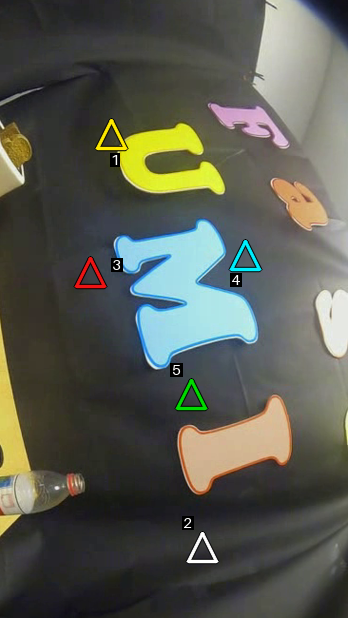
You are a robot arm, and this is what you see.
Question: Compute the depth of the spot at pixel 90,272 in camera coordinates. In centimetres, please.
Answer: 70.7 cm

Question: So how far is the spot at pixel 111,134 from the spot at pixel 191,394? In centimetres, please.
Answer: 82.6 cm

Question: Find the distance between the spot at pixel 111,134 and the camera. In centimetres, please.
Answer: 86.6 cm

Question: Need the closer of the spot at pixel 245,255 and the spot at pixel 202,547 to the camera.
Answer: The spot at pixel 202,547

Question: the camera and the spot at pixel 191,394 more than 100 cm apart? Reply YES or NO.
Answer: NO

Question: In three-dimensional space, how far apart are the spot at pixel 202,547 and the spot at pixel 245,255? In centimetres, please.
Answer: 71.1 cm

